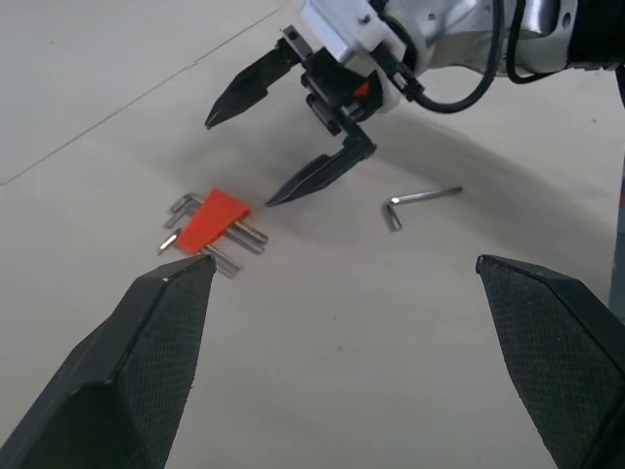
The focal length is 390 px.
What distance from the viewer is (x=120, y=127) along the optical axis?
299mm

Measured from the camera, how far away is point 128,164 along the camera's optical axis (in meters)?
0.278

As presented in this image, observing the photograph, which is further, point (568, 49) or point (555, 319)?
point (568, 49)

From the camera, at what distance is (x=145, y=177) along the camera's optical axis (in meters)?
0.273

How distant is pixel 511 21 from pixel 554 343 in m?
0.215

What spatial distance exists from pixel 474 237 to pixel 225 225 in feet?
0.562

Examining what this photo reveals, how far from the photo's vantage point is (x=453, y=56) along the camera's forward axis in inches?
9.36

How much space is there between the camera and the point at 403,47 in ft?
0.688

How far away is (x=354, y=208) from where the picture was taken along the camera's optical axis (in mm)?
274

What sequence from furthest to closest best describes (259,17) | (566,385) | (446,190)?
(259,17) > (446,190) > (566,385)

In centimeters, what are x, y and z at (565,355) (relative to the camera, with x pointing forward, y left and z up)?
(6.9, -4.5, -2.1)

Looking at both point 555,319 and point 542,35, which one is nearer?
point 555,319

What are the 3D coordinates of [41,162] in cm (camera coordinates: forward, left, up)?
(27.2, 19.4, 5.5)

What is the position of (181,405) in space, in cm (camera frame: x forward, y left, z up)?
(7.9, 2.7, -3.4)

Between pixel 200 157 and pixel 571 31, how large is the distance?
0.807 feet

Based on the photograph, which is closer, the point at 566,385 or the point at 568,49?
the point at 566,385

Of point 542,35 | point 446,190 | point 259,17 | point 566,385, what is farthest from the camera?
point 259,17

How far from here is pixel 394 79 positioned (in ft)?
0.710

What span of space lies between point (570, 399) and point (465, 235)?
216 millimetres

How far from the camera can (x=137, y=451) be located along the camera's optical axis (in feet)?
0.203

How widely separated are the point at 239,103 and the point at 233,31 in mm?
185

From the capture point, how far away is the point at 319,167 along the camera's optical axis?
0.237 meters

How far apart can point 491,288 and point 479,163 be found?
0.251m
